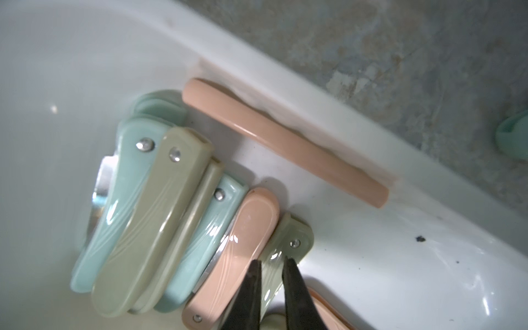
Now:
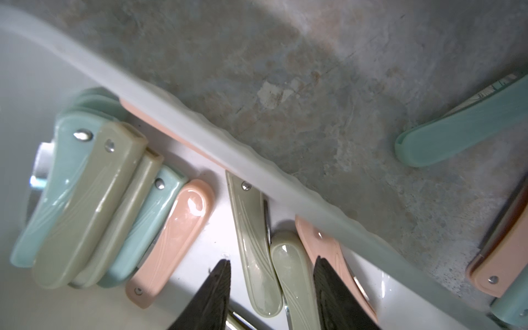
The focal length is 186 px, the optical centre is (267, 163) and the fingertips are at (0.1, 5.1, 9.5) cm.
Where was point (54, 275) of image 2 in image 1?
[115, 302]
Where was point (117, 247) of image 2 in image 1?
[177, 268]
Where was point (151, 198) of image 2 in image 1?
[210, 211]
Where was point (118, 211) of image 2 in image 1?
[179, 228]
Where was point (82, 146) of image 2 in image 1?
[144, 157]
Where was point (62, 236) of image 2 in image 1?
[124, 259]
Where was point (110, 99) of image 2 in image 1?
[169, 104]
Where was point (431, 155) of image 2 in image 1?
out of view
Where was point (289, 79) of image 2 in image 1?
[364, 66]
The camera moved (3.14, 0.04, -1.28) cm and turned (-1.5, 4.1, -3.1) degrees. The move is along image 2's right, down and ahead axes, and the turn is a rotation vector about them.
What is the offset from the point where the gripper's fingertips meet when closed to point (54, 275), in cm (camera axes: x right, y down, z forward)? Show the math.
Same point in image 1: (115, 302)
Lens distortion: small
Without the rotation = (115, 302) rotated by (1.5, -4.1, 3.1) degrees = (87, 294)
Disparity in x = 87 - 54 = 33 px
Pixels from centre = 87 - 267 = -180 px
Depth = (focal length * move right - pixels from centre * move ahead) / disparity = (186 * 3.14 - (-180) * (-1.28)) / 33 = (584.04 - 230.4) / 33 = 353.64 / 33 = 10.7 cm
Right of the camera ~ -12.4 cm
Down from the camera ~ 6.0 cm
From the fingertips = (right, down, depth) - fingertips = (-12.4, 6.0, 10.7) - (0.1, 5.1, 9.5) = (-12.5, 0.9, 1.2) cm
Between the fingers? no
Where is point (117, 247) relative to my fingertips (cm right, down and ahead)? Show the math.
Same point in image 1: (177, 268)
Lens distortion: small
Without the rotation = (177, 268) rotated by (1.5, -4.1, 3.1) degrees = (156, 260)
Disparity in x = 156 - 117 = 39 px
Pixels from centre = 156 - 267 = -111 px
Depth = (focal length * move right - pixels from centre * move ahead) / disparity = (186 * 3.14 - (-111) * (-1.28)) / 39 = (584.04 - 142.08) / 39 = 441.96 / 39 = 11.3 cm
Right of the camera ~ -9.2 cm
Down from the camera ~ 4.8 cm
From the fingertips = (right, down, depth) - fingertips = (-9.2, 4.8, 11.3) - (0.1, 5.1, 9.5) = (-9.3, -0.3, 1.8) cm
Between the fingers? no
